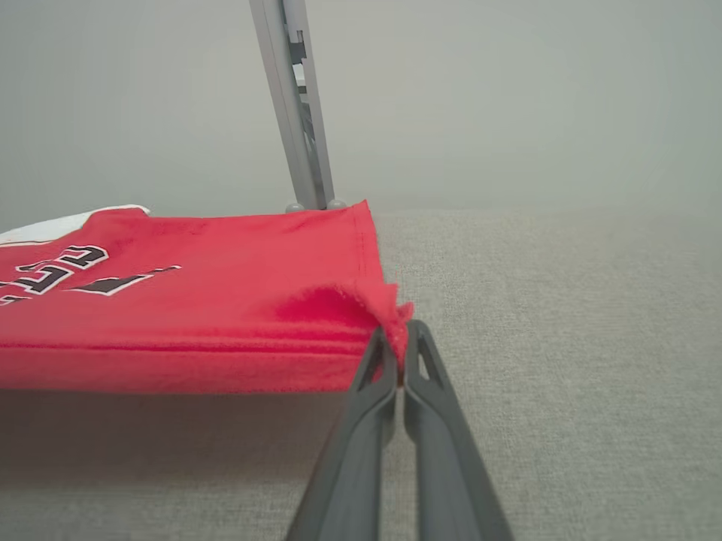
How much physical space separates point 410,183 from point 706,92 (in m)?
0.455

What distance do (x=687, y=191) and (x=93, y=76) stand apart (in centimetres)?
98.5

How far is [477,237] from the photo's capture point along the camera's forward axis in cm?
31.6

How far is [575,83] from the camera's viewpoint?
531 millimetres

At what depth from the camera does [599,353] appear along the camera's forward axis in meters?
0.195

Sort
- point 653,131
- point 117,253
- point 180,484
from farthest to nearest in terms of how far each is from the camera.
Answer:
point 653,131, point 117,253, point 180,484

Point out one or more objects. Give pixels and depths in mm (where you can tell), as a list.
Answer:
- pale wall [591, 89]: 531 mm
- grey counter [591, 338]: 205 mm
- metal post [294, 113]: 632 mm
- red garment [177, 308]

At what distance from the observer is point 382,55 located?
0.562 metres

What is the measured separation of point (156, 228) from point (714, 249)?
46.9 centimetres

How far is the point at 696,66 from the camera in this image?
485 millimetres

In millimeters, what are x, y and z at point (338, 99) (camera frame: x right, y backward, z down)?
(-35, -609, -266)

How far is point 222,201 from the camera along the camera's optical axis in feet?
2.421

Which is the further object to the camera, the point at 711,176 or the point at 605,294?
the point at 711,176

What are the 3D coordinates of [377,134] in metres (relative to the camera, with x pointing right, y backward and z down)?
(0.027, -0.629, -0.221)

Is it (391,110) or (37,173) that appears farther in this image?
(37,173)

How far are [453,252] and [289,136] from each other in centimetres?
45.4

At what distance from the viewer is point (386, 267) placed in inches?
11.21

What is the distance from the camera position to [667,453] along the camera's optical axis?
0.146m
